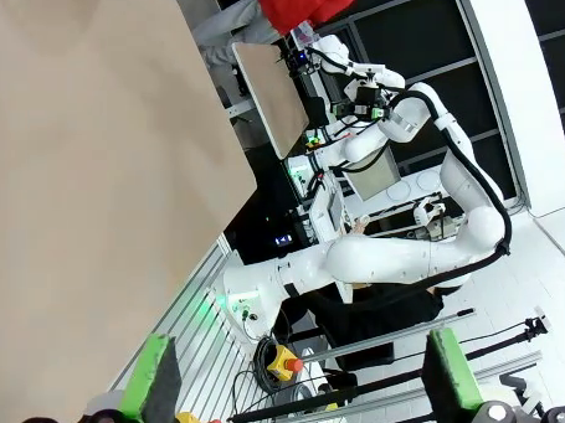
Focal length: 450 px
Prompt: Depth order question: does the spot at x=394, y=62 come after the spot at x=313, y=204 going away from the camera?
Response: yes

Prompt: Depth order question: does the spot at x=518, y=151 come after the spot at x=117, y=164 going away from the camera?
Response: yes

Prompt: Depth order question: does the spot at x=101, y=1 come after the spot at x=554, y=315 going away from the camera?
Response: no

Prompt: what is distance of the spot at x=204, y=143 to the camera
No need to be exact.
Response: 1.0 meters

